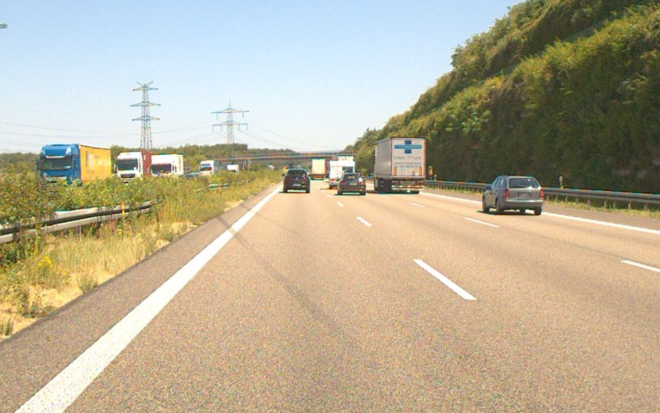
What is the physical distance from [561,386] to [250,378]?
229 cm

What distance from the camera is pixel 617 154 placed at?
54.1 meters

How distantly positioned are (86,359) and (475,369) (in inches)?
124

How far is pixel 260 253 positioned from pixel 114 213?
19.6ft

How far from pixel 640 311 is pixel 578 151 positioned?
48.7m

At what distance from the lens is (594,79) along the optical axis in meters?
59.1

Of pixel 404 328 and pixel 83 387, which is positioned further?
pixel 404 328

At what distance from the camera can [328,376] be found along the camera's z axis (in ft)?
26.4

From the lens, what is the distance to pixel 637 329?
10.5 m

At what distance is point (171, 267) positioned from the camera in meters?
16.9

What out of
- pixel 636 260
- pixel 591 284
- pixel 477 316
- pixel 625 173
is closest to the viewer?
pixel 477 316

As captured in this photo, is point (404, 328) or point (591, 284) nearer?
point (404, 328)

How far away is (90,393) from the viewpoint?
23.8 feet

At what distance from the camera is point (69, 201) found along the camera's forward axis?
72.5 feet

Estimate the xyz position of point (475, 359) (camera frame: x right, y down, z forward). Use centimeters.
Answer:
(120, 120, 874)

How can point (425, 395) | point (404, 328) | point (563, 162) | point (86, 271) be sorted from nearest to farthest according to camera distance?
1. point (425, 395)
2. point (404, 328)
3. point (86, 271)
4. point (563, 162)

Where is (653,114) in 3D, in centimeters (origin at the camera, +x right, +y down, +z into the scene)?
(1505, -408, 4886)

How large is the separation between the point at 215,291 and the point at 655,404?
7466 mm

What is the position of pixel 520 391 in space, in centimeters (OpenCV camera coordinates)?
(135, 125, 753)

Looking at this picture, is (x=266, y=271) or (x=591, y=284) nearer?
(x=591, y=284)

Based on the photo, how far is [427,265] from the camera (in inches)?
693

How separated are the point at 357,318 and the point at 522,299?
2.82 meters

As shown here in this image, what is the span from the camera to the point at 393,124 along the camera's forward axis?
3013 inches
